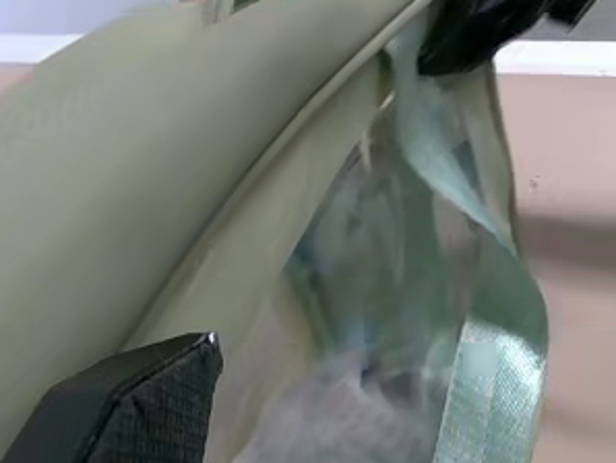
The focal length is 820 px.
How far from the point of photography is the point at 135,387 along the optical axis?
0.264 feet

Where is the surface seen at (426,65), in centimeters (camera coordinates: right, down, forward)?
(3.3, -4.6, 22.8)

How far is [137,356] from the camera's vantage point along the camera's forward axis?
96 mm

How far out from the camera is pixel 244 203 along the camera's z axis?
14.1 centimetres

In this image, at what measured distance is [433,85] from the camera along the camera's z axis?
23.4 centimetres

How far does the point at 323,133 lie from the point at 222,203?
1.42 inches

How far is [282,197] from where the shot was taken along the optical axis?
14.8cm

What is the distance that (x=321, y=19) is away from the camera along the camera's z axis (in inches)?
6.53

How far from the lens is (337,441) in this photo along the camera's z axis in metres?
0.25

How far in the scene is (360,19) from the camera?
17.3 cm

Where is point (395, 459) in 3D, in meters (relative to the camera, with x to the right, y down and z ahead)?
(0.027, 0.070, 0.244)

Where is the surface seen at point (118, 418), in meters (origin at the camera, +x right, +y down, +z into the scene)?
(-0.017, 0.017, 0.075)

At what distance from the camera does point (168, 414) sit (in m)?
0.09
